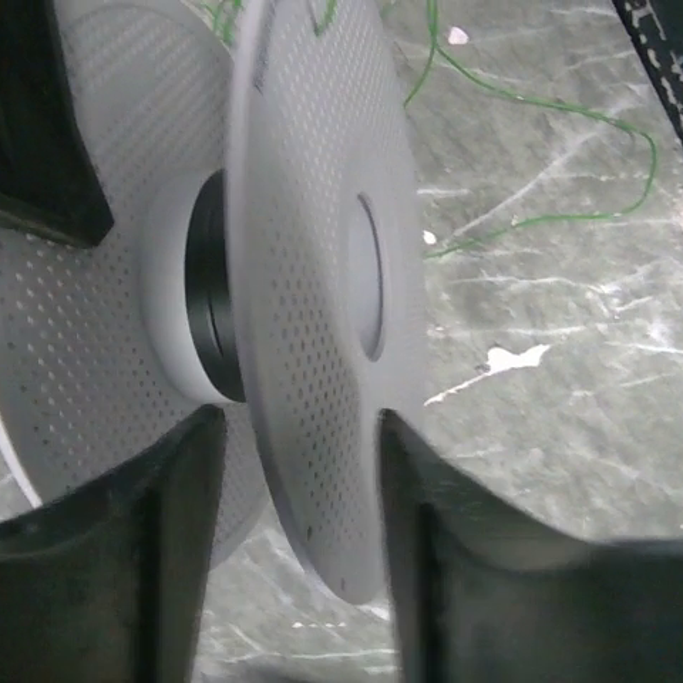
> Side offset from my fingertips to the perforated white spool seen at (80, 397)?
left: 5.6 cm
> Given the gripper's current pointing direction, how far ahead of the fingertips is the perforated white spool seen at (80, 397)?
0.7 cm
